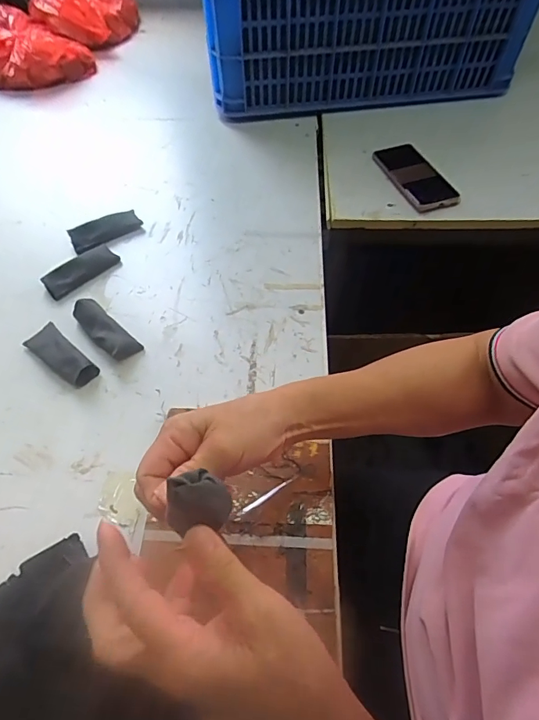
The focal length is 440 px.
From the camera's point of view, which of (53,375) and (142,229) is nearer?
(53,375)

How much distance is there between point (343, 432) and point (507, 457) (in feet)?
0.378

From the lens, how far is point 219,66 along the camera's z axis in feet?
2.478

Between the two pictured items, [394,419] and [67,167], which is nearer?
[394,419]

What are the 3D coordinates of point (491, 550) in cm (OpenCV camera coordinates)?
(16.2, 13.9, 31.8)

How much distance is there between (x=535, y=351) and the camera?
30.9cm

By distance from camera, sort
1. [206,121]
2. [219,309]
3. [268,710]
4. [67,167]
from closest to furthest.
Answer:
[268,710] < [219,309] < [67,167] < [206,121]

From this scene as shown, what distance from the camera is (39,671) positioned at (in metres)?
0.338

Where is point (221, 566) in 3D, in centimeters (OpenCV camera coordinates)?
(-2.4, 10.3, 21.8)

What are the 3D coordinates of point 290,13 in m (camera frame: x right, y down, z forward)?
(0.033, -0.547, 0.690)

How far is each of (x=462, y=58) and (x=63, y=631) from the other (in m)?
1.000

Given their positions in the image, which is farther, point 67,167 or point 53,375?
point 67,167

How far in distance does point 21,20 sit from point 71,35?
0.100 meters

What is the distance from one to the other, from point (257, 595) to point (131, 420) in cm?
32.2

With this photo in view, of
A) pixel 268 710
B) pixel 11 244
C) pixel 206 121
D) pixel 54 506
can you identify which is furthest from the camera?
pixel 206 121

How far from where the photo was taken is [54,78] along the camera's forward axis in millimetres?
916

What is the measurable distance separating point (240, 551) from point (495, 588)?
210 millimetres

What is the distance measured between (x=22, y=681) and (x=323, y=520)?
0.270 metres

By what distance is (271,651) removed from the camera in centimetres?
19.8

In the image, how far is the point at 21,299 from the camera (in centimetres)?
59.5

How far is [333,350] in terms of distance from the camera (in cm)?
87.8

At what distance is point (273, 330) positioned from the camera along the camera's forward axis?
1.840 feet

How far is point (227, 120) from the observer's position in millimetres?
826
